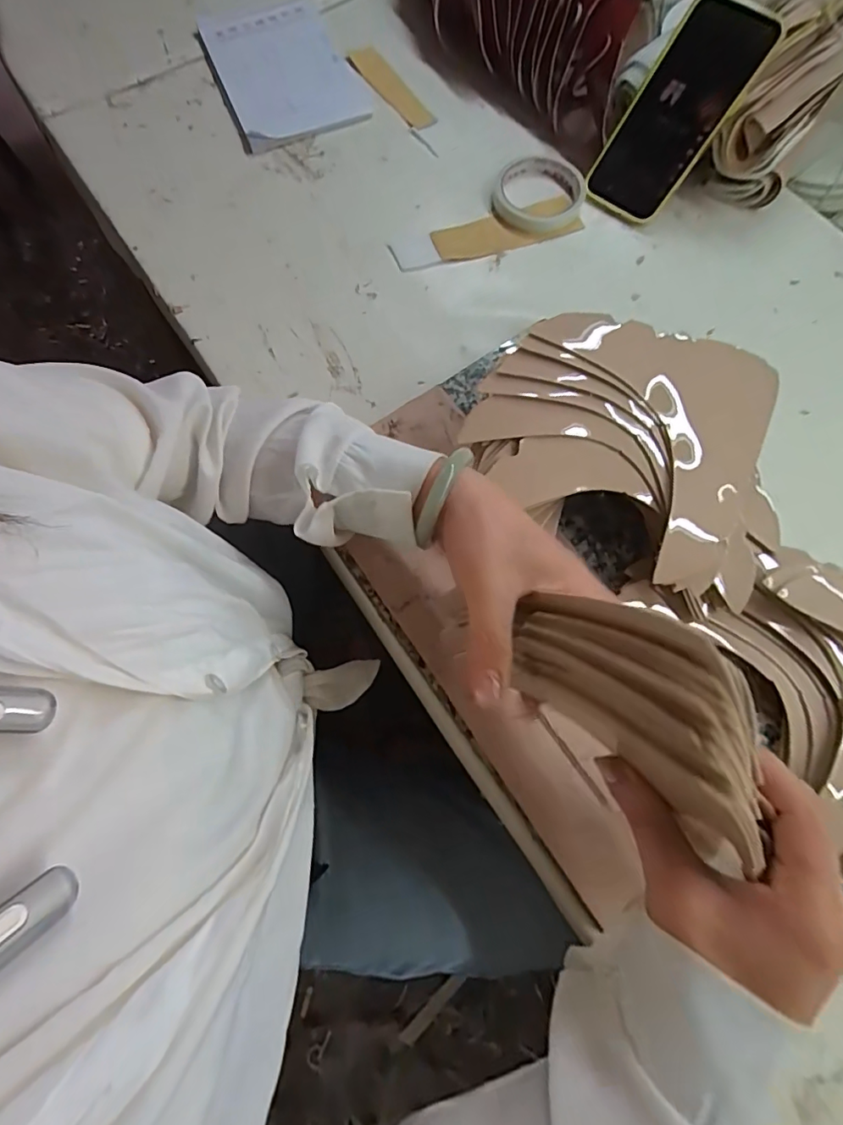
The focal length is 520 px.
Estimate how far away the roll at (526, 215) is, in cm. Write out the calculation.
Edge pixels: (490, 197), (585, 197)
Real size ≈ 9.8 cm
Size in pixels = 585 - 490 = 95 px
Distance = focal length * real size / size in pixels = 520 * 9.8 / 95 = 53.6 cm
